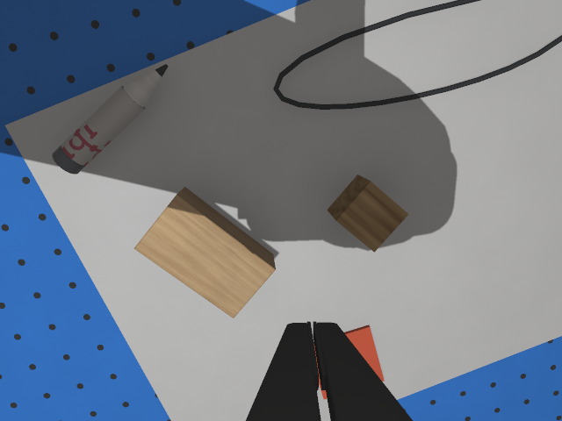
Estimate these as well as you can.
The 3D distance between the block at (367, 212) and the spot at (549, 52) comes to 6.5 inches.
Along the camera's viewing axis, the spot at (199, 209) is 9.3 inches out.
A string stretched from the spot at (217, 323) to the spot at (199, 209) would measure 3.7 inches.
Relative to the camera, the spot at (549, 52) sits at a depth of 10.0 inches.
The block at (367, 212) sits 9.4 inches from the camera.
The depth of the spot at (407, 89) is 9.9 inches.
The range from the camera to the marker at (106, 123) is 8.9 inches.
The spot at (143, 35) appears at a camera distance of 9.3 inches.
